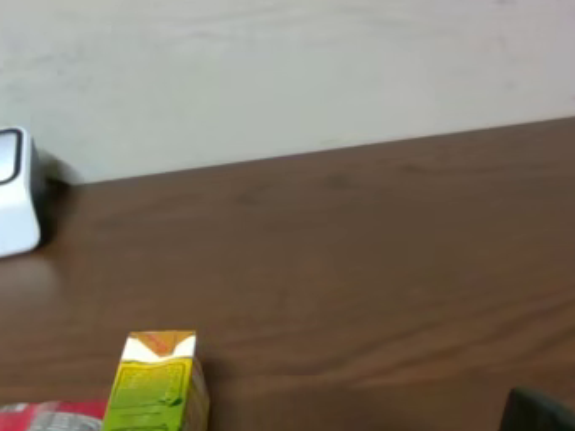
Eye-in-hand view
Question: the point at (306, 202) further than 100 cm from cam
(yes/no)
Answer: no

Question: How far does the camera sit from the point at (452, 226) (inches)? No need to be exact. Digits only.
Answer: 18

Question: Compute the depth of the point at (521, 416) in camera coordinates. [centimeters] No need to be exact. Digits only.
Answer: 9

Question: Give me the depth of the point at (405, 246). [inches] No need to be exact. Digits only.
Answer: 17

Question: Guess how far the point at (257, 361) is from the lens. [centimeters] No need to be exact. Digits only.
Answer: 34

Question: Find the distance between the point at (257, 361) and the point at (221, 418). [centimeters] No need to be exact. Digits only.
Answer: 5

